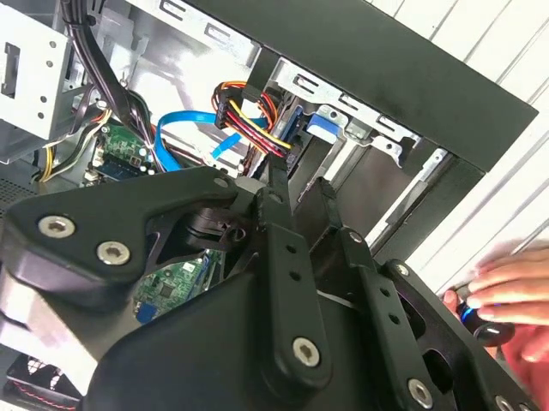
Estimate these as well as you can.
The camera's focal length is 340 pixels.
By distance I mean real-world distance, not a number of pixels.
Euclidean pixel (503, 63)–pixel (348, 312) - 340 mm.
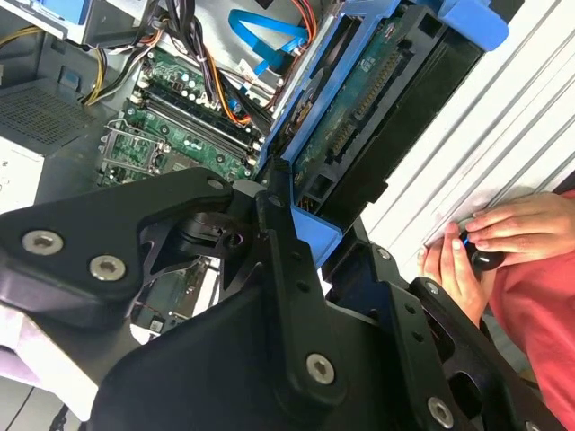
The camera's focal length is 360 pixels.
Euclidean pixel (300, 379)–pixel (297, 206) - 72 mm.
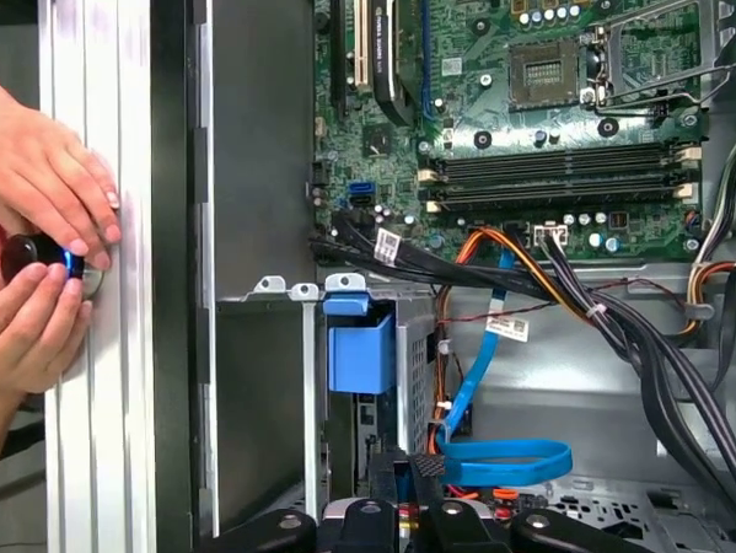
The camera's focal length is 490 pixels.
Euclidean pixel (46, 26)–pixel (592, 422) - 589 mm.
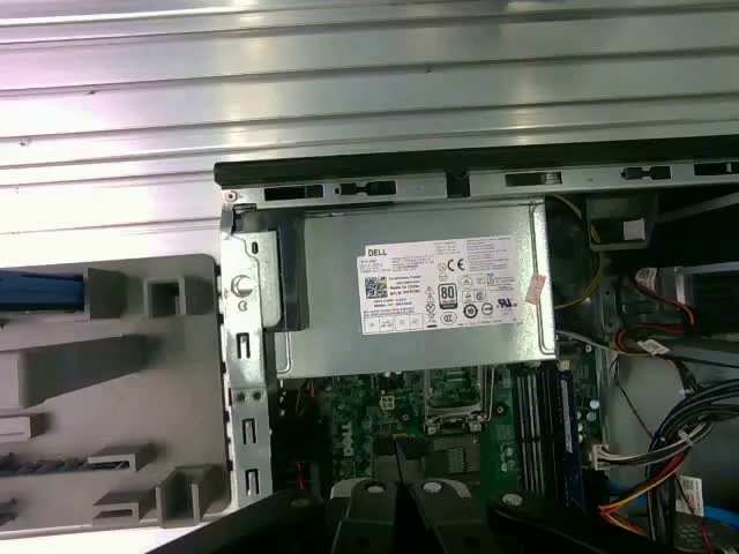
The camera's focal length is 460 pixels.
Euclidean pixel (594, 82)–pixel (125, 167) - 401 mm.
